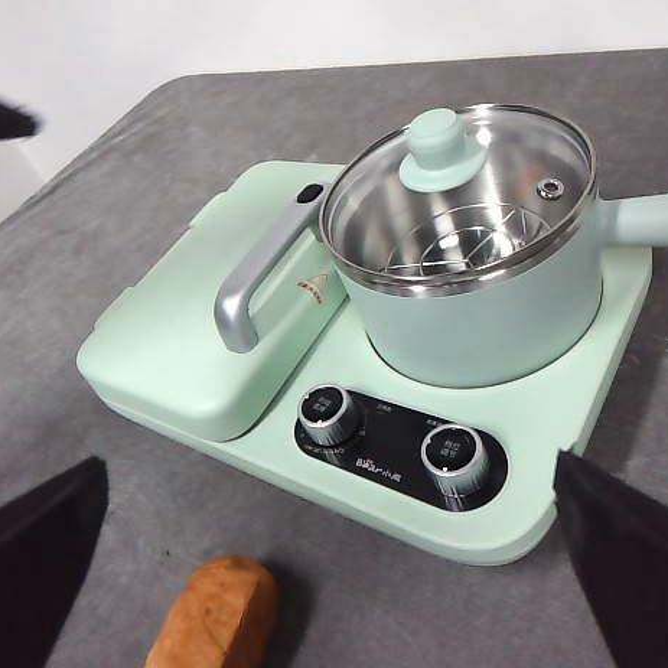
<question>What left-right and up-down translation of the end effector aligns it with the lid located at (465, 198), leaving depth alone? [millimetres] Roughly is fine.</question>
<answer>right by 74, up by 5</answer>
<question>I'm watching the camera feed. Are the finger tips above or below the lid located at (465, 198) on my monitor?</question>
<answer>below</answer>
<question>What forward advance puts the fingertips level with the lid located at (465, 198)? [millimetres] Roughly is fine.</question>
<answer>253</answer>
